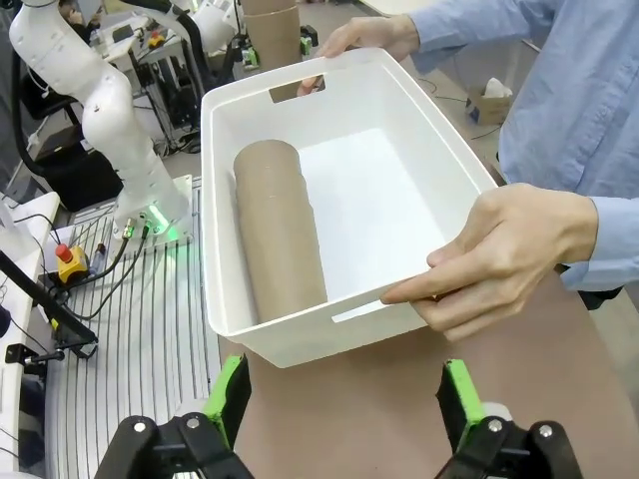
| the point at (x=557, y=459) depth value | 2.5 inches |
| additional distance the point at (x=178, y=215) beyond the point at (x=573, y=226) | 25.9 inches |
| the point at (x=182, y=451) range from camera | 3.3 inches |
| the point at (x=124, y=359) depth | 26.0 inches |
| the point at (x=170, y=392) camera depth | 24.3 inches |
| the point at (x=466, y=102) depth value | 92.3 inches |
